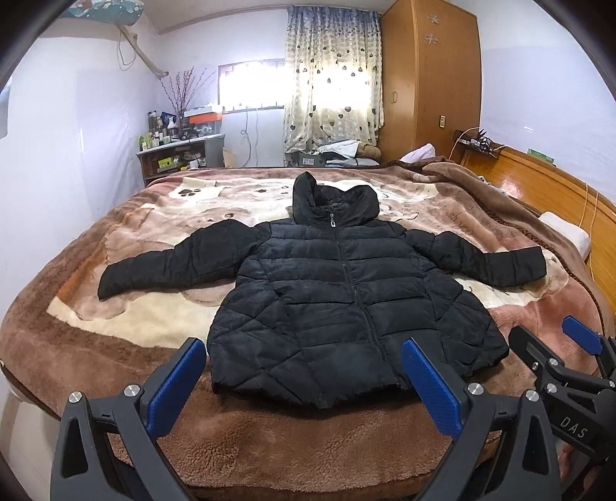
Is point (479,339) more than 50 cm from where the picture was taken? Reply YES or NO.

NO.

Point to a black hooded puffer jacket.

(339,292)

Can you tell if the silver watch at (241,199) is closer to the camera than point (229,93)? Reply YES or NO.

I can't find the silver watch in this picture.

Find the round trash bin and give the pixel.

I'd need a view that shows the round trash bin, and this one doesn't.

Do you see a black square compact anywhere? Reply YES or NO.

NO.

